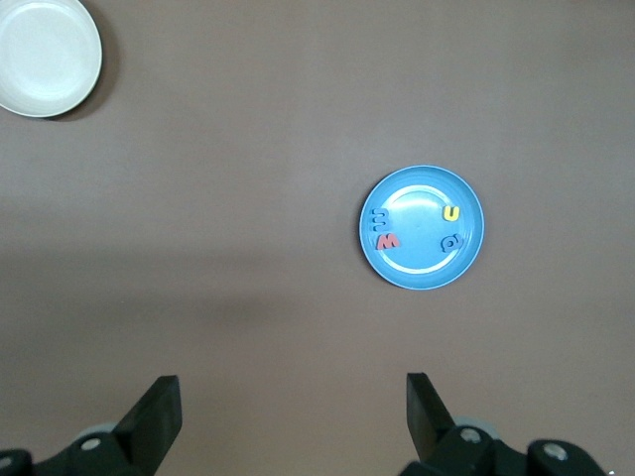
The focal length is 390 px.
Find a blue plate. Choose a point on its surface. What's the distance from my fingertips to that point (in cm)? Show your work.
Where the fingertips would meet: pixel (294, 379), depth ≈ 16.4 cm
Blue plate: pixel (422, 222), depth ≈ 62.1 cm
Forward = object depth − fingertip depth = 62.1 − 16.4 = 45.7 cm
Right of the fingertips ≈ 17.6 cm
Down from the fingertips ≈ -8.7 cm
Straight-line distance = √(forward² + right² + down²) = √(45.7² + 17.6² + (-8.7)²) = 49.7 cm
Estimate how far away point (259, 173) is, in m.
0.615
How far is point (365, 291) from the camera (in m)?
0.633
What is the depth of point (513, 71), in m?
0.602
